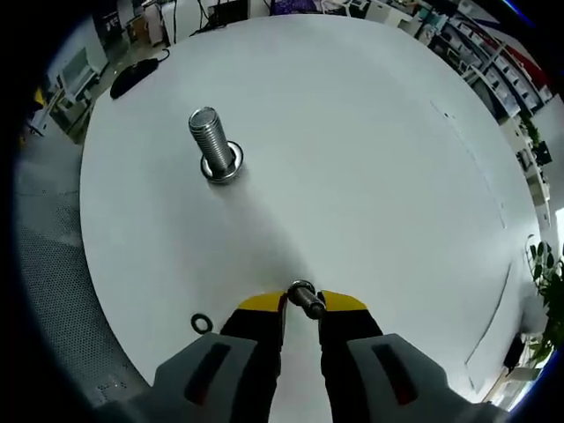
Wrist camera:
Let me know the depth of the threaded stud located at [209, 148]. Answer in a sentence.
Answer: In this image, the depth of the threaded stud located at [209, 148] is roughly 108 millimeters.
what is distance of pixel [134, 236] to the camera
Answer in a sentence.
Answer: The range from the camera to pixel [134, 236] is 126 millimeters.
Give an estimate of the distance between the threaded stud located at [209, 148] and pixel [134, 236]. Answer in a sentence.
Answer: The distance of the threaded stud located at [209, 148] from pixel [134, 236] is about 116 millimeters.
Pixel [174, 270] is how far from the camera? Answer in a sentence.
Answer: Along the camera's viewing axis, pixel [174, 270] is 125 millimeters out.
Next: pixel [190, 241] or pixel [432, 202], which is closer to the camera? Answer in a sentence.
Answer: For pixel [190, 241] versus pixel [432, 202], closer to the camera is pixel [190, 241].
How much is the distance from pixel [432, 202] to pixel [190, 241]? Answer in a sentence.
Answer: The segment joining pixel [432, 202] and pixel [190, 241] has a length of 243 millimeters.
